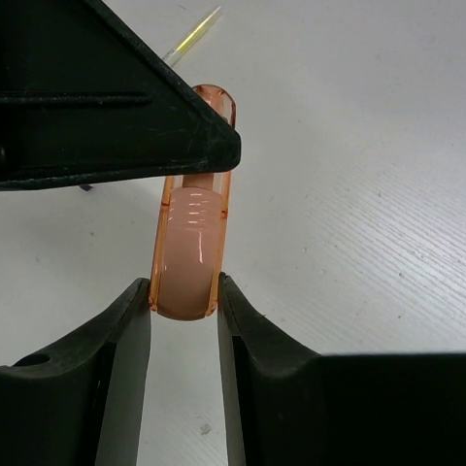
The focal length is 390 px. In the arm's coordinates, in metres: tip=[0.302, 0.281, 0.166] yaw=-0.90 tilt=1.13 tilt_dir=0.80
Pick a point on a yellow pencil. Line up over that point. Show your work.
Yellow pencil: at (192, 33)
Spot straight below the gripper: (185, 285)
Offset right in the picture: about -0.033 m
Offset up in the picture: about 0.233 m
Picture right, in the arm's axes = (cos(yaw), sin(yaw)) = (cos(-0.90), sin(-0.90)) = (0.622, -0.783)
Picture up, in the arm's axes = (-sin(yaw), cos(yaw)) = (0.783, 0.622)
Move = offset right * picture right + offset up * picture up = -0.033 * (0.622, -0.783) + 0.233 * (0.783, 0.622) = (0.162, 0.171) m
New position = tip + move = (0.302, 0.281) + (0.162, 0.171) = (0.464, 0.452) m
Length of the move = sqrt(0.162^2 + 0.171^2) = 0.236 m
Lined up already (within 0.02 m)? 0.236 >= 0.02, so no
